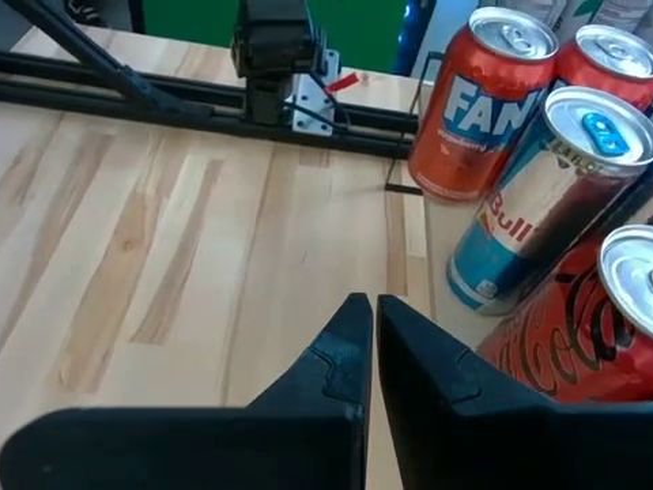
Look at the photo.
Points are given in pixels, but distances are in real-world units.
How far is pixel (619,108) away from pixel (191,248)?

15.0 inches.

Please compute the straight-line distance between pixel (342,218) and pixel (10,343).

13.0 inches.

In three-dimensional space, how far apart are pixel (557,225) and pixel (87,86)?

23.0 inches.

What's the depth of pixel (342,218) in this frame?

19.7 inches.

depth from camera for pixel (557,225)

8.2 inches.

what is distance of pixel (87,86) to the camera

22.4 inches.

